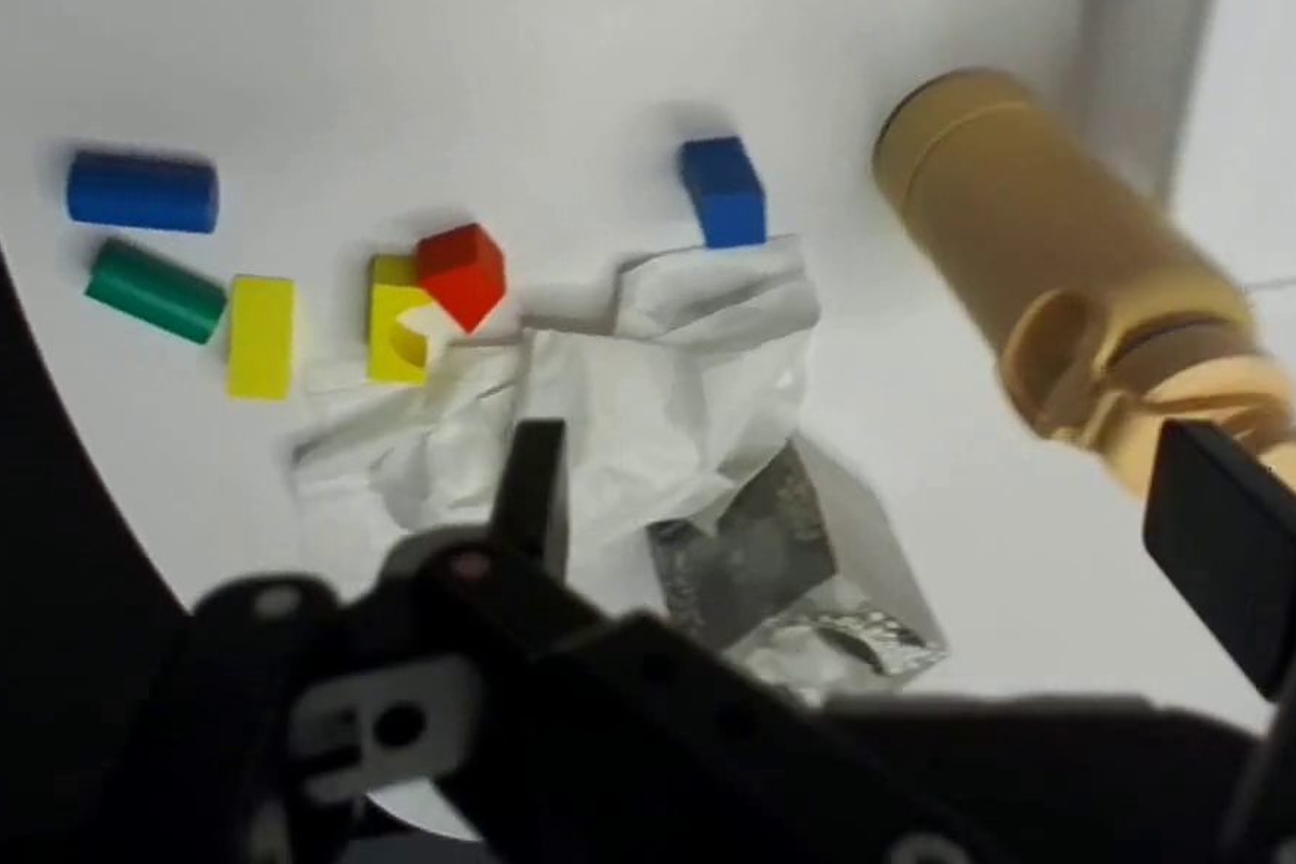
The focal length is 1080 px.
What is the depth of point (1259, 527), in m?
0.131
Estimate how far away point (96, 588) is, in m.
1.664
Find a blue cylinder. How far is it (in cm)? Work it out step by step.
Pixel: (130, 189)
Endpoints: (139, 228), (146, 154)
Span in the image = sqrt((146 - 139)^2 + (228 - 154)^2) = 74 px
Actual span: about 3.5 cm
Depth = focal length * actual span / span in the image = 1080 * 3.5 / 74 = 51.1 cm
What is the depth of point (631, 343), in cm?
60.0
